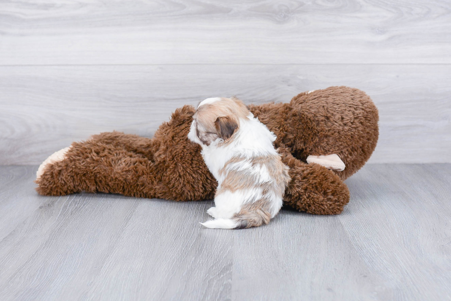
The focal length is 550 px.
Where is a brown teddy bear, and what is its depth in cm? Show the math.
Pixel: (187, 173)
Edge pixels: (38, 176), (376, 137)
Size in the image = √((376 − 38)² + (176 − 137)²) = 340 px
Actual size ≈ 58.1 cm
Distance = focal length × actual size ÷ size in the image = 550 × 58.1 ÷ 340 = 94.0 cm
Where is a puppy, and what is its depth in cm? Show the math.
Pixel: (239, 163)
Edge pixels: (217, 97), (259, 225)
Size in the image = √((259 − 217)² + (225 − 97)²) = 135 px
Actual size ≈ 20.6 cm
Distance = focal length × actual size ÷ size in the image = 550 × 20.6 ÷ 135 = 83.9 cm
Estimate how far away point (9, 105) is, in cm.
111.1
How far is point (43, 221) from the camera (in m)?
0.882
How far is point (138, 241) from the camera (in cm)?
81.5
